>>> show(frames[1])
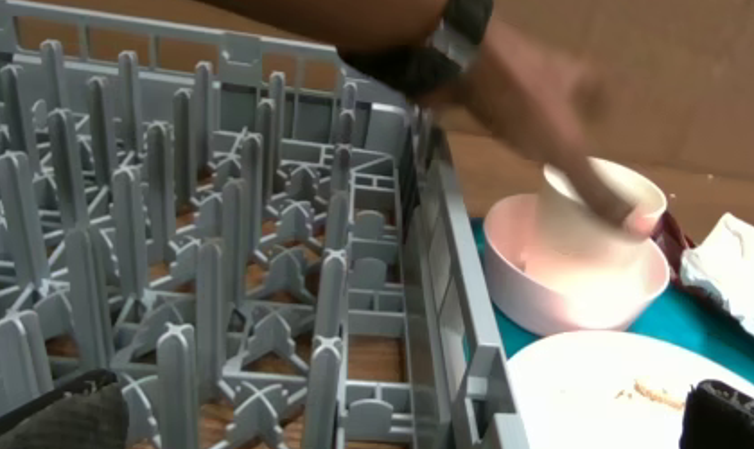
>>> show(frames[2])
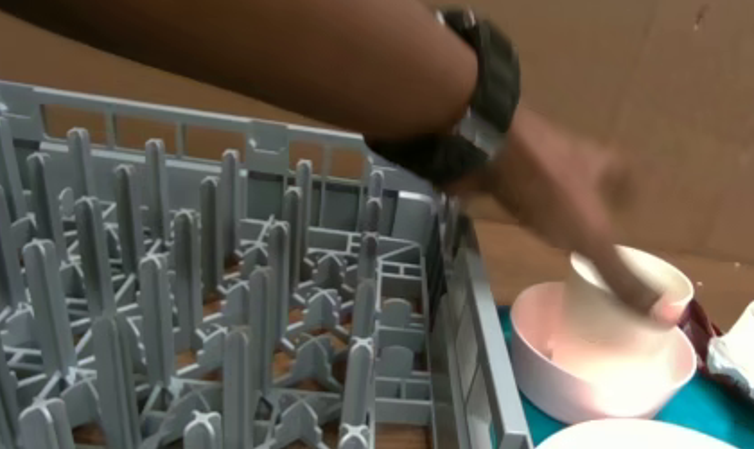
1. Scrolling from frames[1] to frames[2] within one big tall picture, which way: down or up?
up
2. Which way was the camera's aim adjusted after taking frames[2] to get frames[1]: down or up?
down
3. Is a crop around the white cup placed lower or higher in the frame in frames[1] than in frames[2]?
higher
